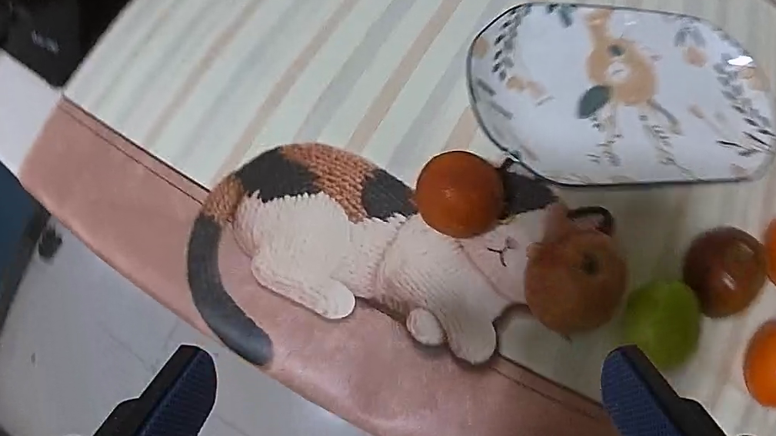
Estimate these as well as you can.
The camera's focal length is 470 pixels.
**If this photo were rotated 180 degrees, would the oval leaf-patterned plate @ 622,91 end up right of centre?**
no

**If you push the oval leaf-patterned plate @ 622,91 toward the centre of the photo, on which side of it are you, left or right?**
right

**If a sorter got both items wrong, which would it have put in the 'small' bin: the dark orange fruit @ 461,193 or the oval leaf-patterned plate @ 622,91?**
the oval leaf-patterned plate

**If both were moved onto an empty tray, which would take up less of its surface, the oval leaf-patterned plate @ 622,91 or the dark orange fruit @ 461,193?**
the dark orange fruit

